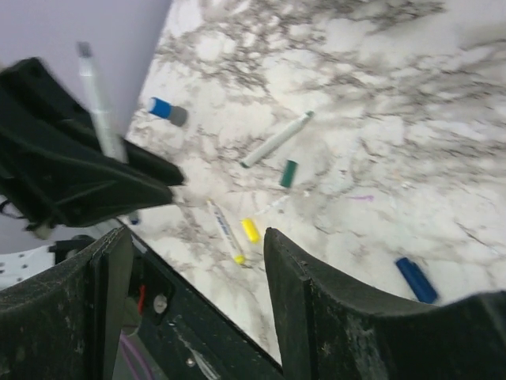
In the camera image, which side of the green cap @ 287,172 is the gripper on: left or right? Answer in JSON.

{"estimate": "left"}

relative to the green-ended white pen @ 276,140, is the yellow-ended pen @ 224,229 down or up in the photo
Answer in JSON.

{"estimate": "down"}

If the green-ended white pen @ 276,140 moves to the left, does it get farther from the gripper? Answer in JSON.

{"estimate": false}

Would translating the gripper in the image's +x direction increase its horizontal distance from the yellow cap @ 250,229? Answer in JSON.

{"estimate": false}

Does the gripper lie to the right of the yellow-ended pen @ 224,229 in the frame? Answer in JSON.

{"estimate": false}

With respect to the green-ended white pen @ 276,140, does the yellow cap @ 250,229 appear down or up in the frame? Answer in JSON.

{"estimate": "down"}

